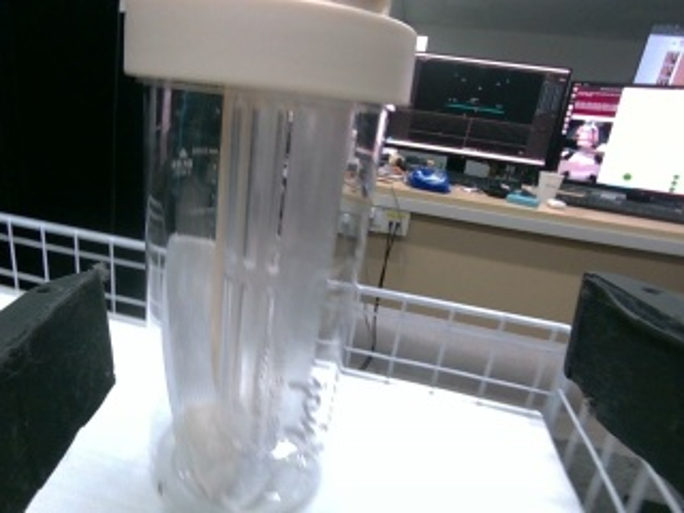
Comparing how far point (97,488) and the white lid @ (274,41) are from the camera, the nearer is the white lid @ (274,41).
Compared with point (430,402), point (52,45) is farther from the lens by 0.85 m.
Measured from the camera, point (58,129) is 1.18 m away.
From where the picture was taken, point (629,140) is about 1.73 m away.
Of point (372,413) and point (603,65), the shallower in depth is point (372,413).
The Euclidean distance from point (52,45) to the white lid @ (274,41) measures 1.33 m.
